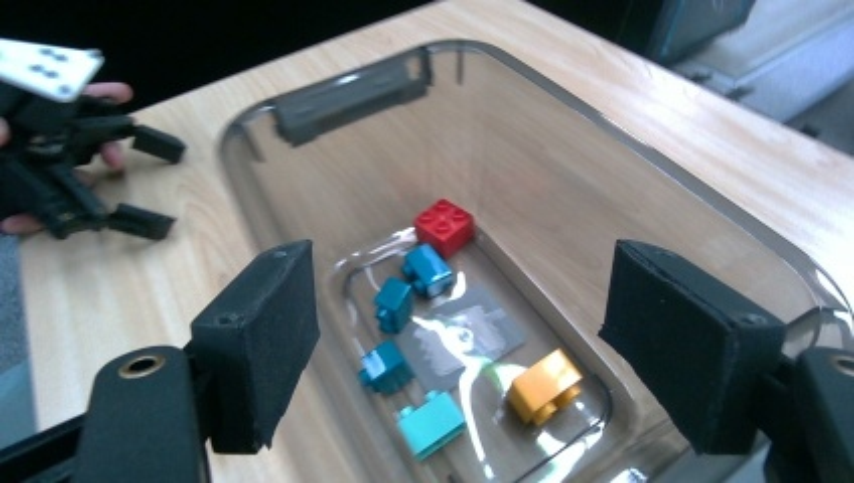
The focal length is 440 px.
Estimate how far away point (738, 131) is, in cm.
39.2
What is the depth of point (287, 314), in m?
0.083
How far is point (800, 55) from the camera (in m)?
1.616
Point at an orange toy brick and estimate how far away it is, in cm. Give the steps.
Position in the image: (544, 387)
Edges: (516, 412), (572, 363)
Span in pixels = sqrt((572 - 516)^2 + (412 - 363)^2) = 74 px
Real span: about 3.9 cm
Depth = focal length * real span / span in pixels = 440 * 3.9 / 74 = 23.2 cm
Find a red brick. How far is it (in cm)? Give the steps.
Position in the image: (446, 224)
Edges: (426, 210), (463, 247)
Span in pixels = sqrt((463 - 426)^2 + (247 - 210)^2) = 52 px
Real span: about 3.7 cm
Depth = focal length * real span / span in pixels = 440 * 3.7 / 52 = 31.3 cm
